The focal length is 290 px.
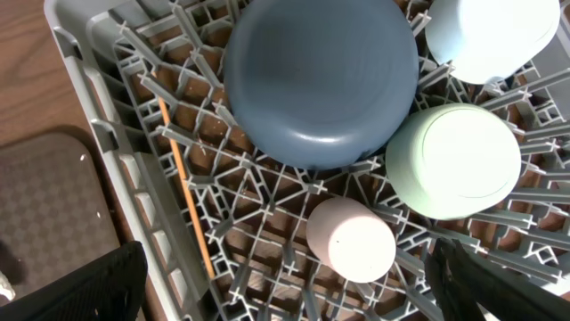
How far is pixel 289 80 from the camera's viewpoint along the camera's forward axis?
25.4 centimetres

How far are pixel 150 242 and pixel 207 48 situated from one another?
22.5 centimetres

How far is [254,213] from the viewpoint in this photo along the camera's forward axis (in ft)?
1.084

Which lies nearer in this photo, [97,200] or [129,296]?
[129,296]

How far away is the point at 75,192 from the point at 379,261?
1.144ft

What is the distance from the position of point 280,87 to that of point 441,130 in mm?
150

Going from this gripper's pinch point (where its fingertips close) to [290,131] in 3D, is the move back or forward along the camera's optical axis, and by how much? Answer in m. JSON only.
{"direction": "forward", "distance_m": 0.162}

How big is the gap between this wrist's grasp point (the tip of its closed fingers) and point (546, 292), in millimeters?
66

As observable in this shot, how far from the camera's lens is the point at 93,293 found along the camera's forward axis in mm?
70

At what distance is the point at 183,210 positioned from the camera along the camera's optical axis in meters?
0.330

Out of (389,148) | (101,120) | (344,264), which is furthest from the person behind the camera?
(389,148)

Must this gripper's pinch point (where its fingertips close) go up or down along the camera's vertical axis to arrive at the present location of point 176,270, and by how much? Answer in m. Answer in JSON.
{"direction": "down", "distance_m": 0.071}

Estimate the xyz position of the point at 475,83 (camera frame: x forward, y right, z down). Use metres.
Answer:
(0.320, 0.215, -0.084)

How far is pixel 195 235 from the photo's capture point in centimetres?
33.0

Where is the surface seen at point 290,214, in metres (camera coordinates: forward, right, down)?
(0.334, 0.010, 0.064)

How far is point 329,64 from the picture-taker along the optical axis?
0.831ft

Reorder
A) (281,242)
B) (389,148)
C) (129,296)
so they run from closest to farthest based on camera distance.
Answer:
(129,296)
(389,148)
(281,242)

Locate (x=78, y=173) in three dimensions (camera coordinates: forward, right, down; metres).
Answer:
(0.345, -0.246, 0.017)

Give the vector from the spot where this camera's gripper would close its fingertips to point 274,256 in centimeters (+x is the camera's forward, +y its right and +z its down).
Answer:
(24.5, -0.9, 7.9)

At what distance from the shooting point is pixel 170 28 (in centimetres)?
35.5

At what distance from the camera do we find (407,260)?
0.955 feet

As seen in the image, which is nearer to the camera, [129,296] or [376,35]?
[129,296]

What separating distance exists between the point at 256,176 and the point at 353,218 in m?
0.137

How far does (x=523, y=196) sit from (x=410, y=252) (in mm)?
136

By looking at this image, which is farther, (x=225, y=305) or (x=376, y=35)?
(x=225, y=305)

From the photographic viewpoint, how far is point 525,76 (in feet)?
1.158

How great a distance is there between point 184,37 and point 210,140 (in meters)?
0.127
